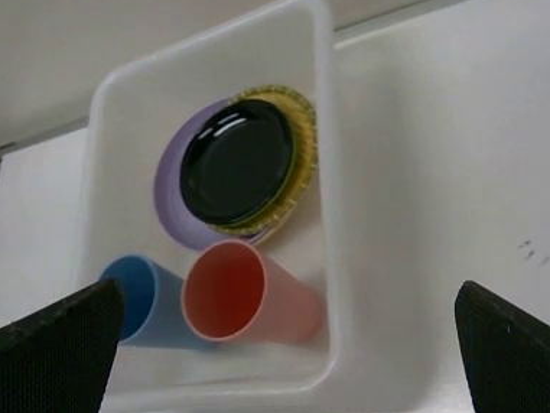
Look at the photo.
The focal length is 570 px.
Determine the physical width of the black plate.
roughly 144 millimeters

